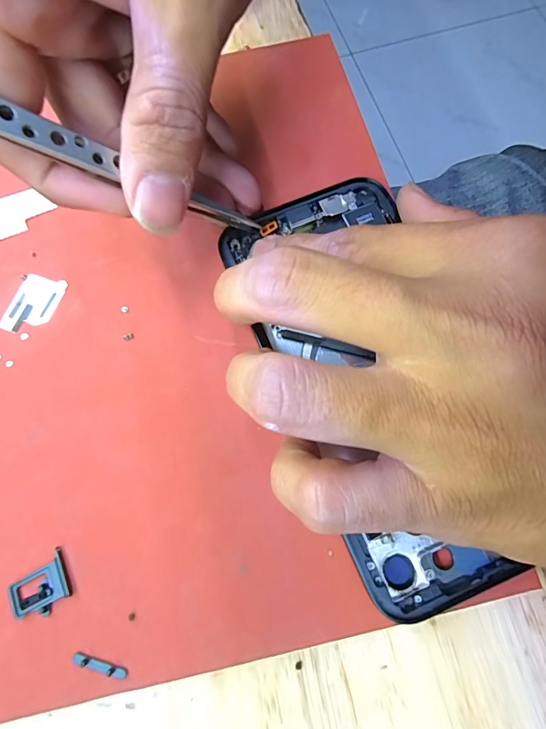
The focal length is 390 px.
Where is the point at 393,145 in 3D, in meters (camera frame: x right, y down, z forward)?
(0.327, -0.592, 1.047)

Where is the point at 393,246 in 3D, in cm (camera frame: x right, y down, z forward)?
(3.3, -3.2, 10.6)

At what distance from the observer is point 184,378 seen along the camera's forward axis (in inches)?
5.66

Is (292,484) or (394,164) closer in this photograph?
(292,484)

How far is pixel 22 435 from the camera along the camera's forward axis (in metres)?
0.139

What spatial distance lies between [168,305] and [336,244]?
0.070 meters

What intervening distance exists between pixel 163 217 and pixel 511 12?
61.99 inches

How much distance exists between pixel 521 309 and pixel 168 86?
102 millimetres

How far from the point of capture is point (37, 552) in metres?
0.126

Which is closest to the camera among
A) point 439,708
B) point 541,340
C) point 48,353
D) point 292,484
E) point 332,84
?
point 541,340

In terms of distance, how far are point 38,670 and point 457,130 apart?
1.315m

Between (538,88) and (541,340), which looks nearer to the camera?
(541,340)

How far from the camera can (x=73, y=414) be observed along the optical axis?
0.141 m

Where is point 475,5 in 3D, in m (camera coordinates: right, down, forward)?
(0.597, -1.061, 1.140)

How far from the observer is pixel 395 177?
1.041 metres

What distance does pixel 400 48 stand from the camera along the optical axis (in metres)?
1.122

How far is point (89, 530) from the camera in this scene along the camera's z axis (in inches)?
5.09

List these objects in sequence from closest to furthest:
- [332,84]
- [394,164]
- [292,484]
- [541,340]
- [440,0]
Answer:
[541,340], [292,484], [332,84], [394,164], [440,0]

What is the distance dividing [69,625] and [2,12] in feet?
0.543

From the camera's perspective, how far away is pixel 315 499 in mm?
90

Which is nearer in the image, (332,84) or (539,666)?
(539,666)

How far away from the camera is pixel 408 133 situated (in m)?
1.050

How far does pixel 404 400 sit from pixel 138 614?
10.6 centimetres
